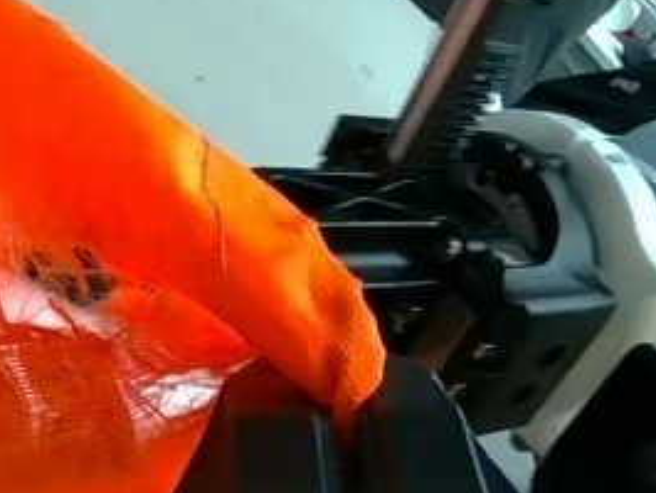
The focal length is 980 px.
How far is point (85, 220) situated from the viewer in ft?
0.339

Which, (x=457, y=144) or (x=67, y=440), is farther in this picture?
(x=457, y=144)

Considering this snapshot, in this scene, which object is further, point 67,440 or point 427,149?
point 427,149

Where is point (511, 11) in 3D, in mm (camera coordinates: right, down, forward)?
(30, -39, 168)

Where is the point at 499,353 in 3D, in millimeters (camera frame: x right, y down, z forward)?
(27, 18, 160)

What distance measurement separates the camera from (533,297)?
156 mm

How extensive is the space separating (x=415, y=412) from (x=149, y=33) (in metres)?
0.280

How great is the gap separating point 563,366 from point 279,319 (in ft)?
0.320

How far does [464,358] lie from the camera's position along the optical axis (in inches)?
6.32

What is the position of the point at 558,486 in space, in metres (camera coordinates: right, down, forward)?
(0.038, 0.040, 0.163)

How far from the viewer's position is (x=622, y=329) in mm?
166

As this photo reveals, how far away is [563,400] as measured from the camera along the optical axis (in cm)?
17.1

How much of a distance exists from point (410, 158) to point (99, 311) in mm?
89

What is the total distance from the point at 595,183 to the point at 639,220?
1.2 cm

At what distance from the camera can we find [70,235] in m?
0.105

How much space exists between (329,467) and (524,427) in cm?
11.2

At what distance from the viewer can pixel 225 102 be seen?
1.140ft

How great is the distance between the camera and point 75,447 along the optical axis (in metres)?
0.103

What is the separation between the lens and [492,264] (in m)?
0.158
